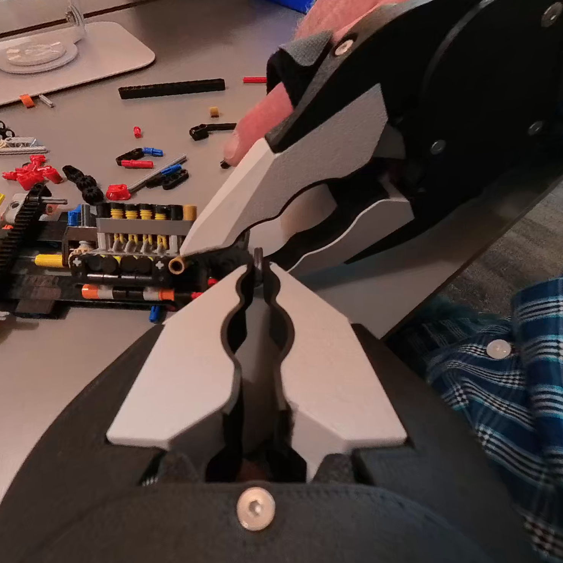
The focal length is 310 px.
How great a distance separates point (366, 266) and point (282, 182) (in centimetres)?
8.8

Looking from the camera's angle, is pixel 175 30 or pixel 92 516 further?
pixel 175 30

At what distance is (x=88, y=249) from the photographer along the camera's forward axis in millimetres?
150

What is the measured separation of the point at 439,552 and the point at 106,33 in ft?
1.795

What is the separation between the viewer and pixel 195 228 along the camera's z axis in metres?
0.135

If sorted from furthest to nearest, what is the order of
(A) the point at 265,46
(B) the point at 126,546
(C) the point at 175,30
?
(C) the point at 175,30, (A) the point at 265,46, (B) the point at 126,546

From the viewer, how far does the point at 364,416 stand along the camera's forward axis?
68 millimetres

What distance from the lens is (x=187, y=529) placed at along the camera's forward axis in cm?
4.4

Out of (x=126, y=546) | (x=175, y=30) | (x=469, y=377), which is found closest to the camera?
(x=126, y=546)

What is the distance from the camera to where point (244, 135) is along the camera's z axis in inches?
5.37

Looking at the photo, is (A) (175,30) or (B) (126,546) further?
(A) (175,30)

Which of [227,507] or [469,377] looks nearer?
[227,507]

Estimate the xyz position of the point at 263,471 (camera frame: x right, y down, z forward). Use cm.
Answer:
(-0.8, 8.0, 12.5)

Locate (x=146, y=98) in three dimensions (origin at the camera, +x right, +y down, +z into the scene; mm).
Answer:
(-134, -179, 301)

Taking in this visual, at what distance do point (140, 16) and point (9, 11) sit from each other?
0.654 ft

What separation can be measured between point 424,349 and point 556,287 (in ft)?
0.526

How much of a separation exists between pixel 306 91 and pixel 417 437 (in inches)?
4.26

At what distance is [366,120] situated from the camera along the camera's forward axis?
0.379 feet

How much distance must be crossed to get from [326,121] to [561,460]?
131 mm

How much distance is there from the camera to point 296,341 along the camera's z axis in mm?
88

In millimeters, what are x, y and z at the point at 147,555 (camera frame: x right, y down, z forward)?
(-19, 40, 41)

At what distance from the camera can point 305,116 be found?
108 mm

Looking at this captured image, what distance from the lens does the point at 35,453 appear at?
0.055 m
